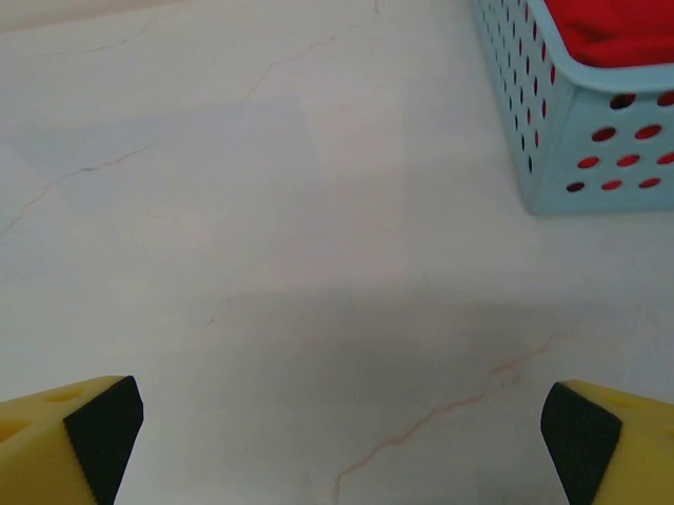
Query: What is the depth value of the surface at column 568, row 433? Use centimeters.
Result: 8.5 centimeters, roughly.
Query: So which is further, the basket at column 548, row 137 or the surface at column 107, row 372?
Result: The more distant is the surface at column 107, row 372.
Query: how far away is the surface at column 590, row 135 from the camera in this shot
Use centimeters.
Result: Somewhere near 15.2 centimeters.
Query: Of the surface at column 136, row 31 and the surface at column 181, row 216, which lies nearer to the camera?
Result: Should be the surface at column 181, row 216.
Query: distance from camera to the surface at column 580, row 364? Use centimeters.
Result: The surface at column 580, row 364 sits about 15.9 centimeters away.
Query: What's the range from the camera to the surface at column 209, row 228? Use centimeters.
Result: Somewhere near 23.0 centimeters.
